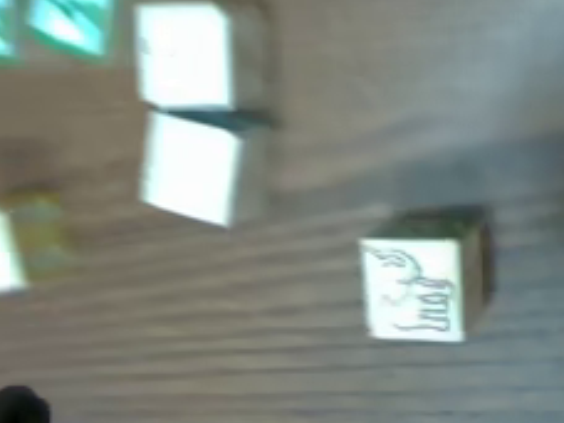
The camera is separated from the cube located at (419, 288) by twenty-four centimetres.
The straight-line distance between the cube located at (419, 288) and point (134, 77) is fourteen centimetres.
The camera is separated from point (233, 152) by twenty-six centimetres.
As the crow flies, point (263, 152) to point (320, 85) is three centimetres.
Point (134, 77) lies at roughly thirty-one centimetres from the camera.
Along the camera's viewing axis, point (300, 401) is thirty centimetres out.
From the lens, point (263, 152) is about twenty-eight centimetres away.
